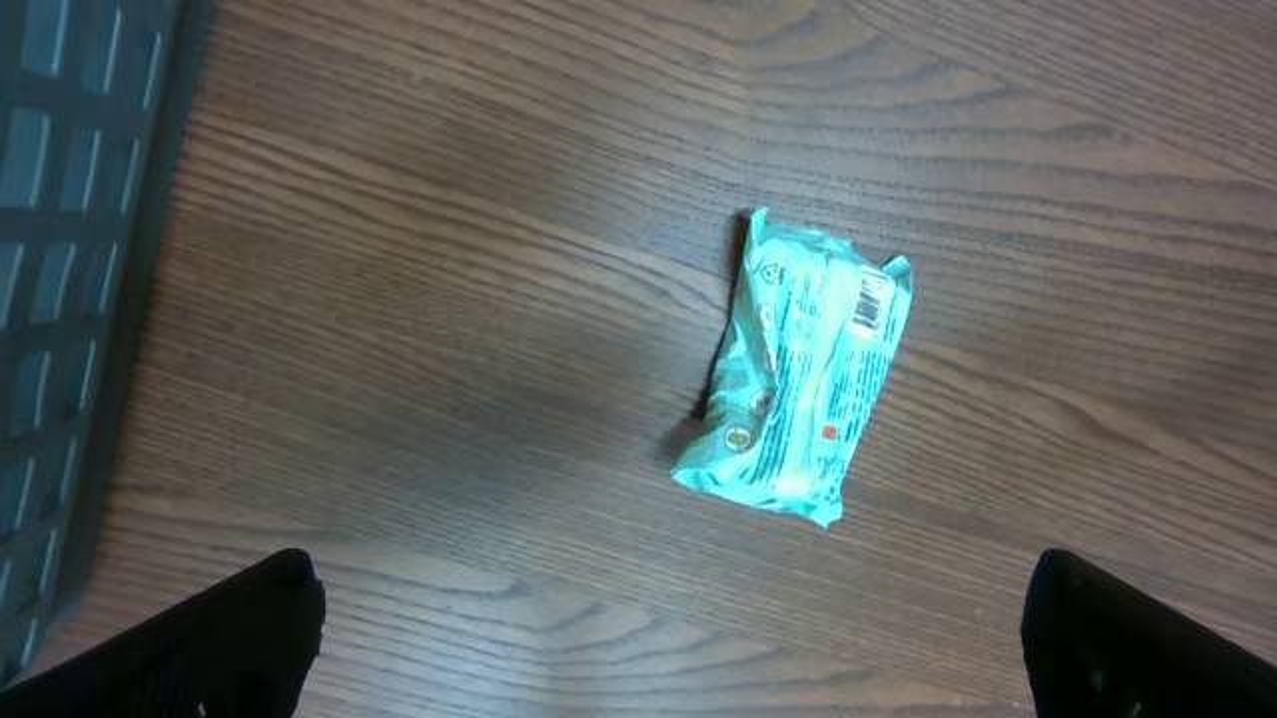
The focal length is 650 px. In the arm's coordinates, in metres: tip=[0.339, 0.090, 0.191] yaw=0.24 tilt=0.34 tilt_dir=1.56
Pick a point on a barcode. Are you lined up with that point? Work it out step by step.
Barcode: pixel (874, 282)
Spot straight below the gripper: (600, 381)
Gap right in the image ≈ 0.115 m
Gap up in the image ≈ 0.046 m
Image right, in the arm's axes = (cos(yaw), sin(yaw)) = (cos(0.24), sin(0.24)) = (0.971, 0.238)
Image up, in the arm's axes = (-sin(yaw), cos(yaw)) = (-0.238, 0.971)
Move = gap right × image right + gap up × image up = 0.115 × (0.971, 0.238) + 0.046 × (-0.238, 0.971) = (0.101, 0.072) m
Target = tip + move = (0.339, 0.090) + (0.101, 0.072) = (0.440, 0.162) m
Length of the move = √(0.101² + 0.072²) = 0.124 m
Lined up (within 0.02 m)? 0.124 ≥ 0.02, so no
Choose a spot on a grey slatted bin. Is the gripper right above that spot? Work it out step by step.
Grey slatted bin: pixel (100, 56)
Spot straight below the gripper: (600, 381)
Gap right in the image ≈ -0.149 m
Gap up in the image ≈ 0.110 m
Image right, in the arm's axes = (cos(yaw), sin(yaw)) = (cos(0.24), sin(0.24)) = (0.971, 0.238)
Image up, in the arm's axes = (-sin(yaw), cos(yaw)) = (-0.238, 0.971)
Move = gap right × image right + gap up × image up = -0.149 × (0.971, 0.238) + 0.110 × (-0.238, 0.971) = (-0.171, 0.071) m
Target = tip + move = (0.339, 0.090) + (-0.171, 0.071) = (0.168, 0.161) m
Length of the move = √((-0.171)² + 0.071²) = 0.185 m
Lined up (within 0.02 m)? 0.185 ≥ 0.02, so no
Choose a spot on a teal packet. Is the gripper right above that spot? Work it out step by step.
Teal packet: pixel (819, 302)
Spot straight below the gripper: (600, 381)
Gap right in the image ≈ 0.090 m
Gap up in the image ≈ 0.038 m
Image right, in the arm's axes = (cos(yaw), sin(yaw)) = (cos(0.24), sin(0.24)) = (0.971, 0.238)
Image up, in the arm's axes = (-sin(yaw), cos(yaw)) = (-0.238, 0.971)
Move = gap right × image right + gap up × image up = 0.090 × (0.971, 0.238) + 0.038 × (-0.238, 0.971) = (0.078, 0.058) m
Target = tip + move = (0.339, 0.090) + (0.078, 0.058) = (0.417, 0.148) m
Length of the move = √(0.078² + 0.058²) = 0.097 m
Lined up (within 0.02 m)? 0.097 ≥ 0.02, so no
